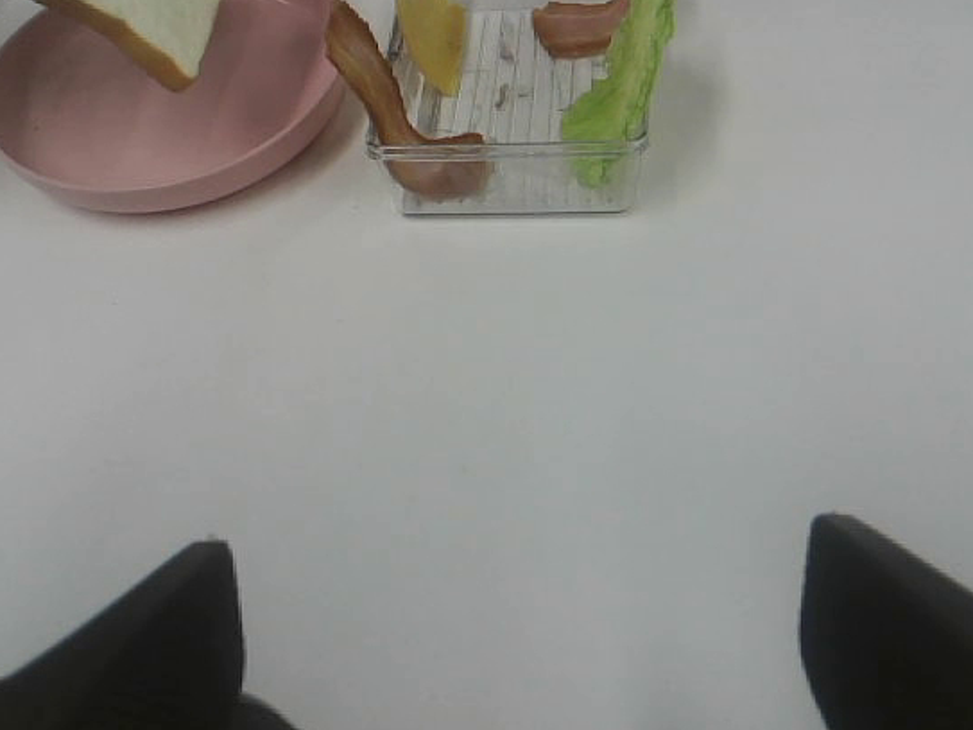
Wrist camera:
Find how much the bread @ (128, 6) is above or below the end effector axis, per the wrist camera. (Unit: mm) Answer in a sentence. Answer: I'd say 75 millimeters up.
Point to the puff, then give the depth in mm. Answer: I don't see the puff anywhere in the frame.
